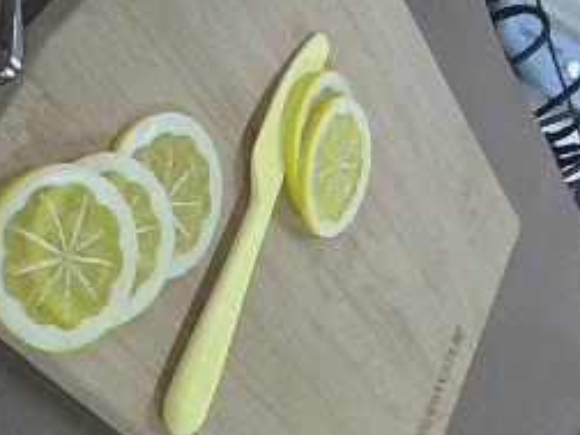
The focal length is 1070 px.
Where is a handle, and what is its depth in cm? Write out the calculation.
Location: (203, 362)
Opposite edges: (173, 434), (277, 185)
Size in the image = √((277 - 173)² + (434 - 185)²) = 270 px
Real size ≈ 10.3 cm
Depth = focal length × real size / size in the image = 1070 × 10.3 / 270 = 40.8 cm
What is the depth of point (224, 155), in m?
0.398
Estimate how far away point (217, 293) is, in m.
0.393
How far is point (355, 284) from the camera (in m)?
0.478
